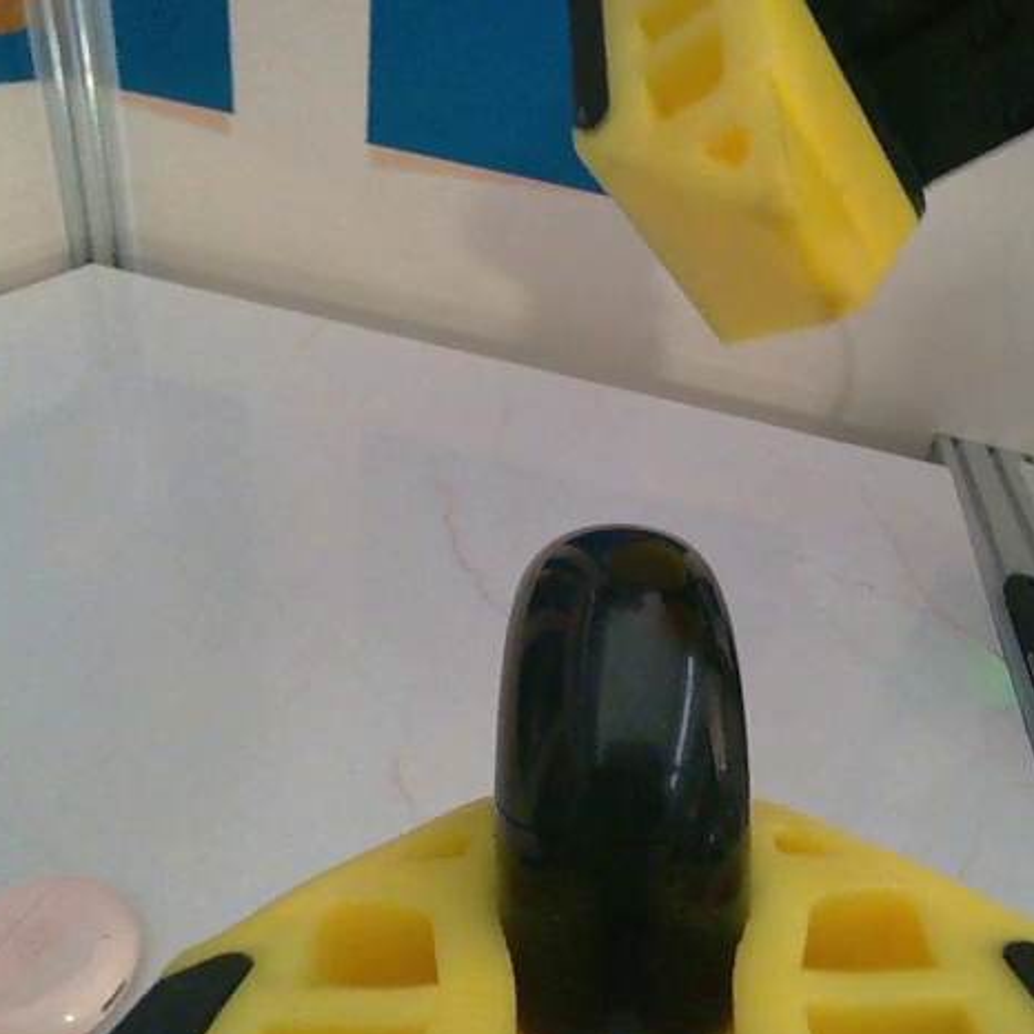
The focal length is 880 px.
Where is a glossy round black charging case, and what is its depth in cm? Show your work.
Position in the image: (617, 755)
Endpoints: (495, 795), (748, 795)
Apparent span = 748 − 495 = 253 px
Actual span ≈ 1.9 cm
Distance = focal length × actual span ÷ apparent span = 880 × 1.9 ÷ 253 = 6.6 cm
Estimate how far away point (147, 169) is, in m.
0.720
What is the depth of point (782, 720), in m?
0.392
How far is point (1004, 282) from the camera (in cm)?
64.3
